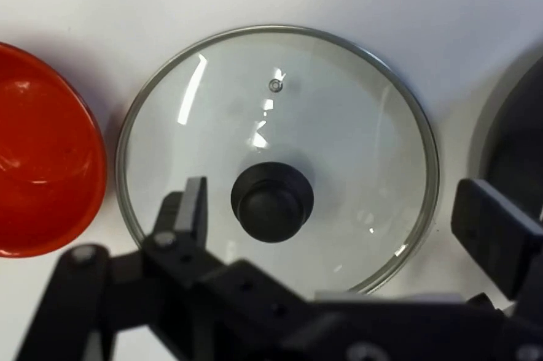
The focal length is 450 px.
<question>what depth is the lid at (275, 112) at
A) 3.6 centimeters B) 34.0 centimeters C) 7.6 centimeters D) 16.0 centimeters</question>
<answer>B</answer>
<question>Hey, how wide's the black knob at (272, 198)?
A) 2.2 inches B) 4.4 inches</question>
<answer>A</answer>
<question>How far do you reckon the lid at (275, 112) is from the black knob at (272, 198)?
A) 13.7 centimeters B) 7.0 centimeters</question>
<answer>B</answer>
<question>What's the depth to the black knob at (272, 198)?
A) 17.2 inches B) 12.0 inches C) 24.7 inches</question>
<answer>B</answer>
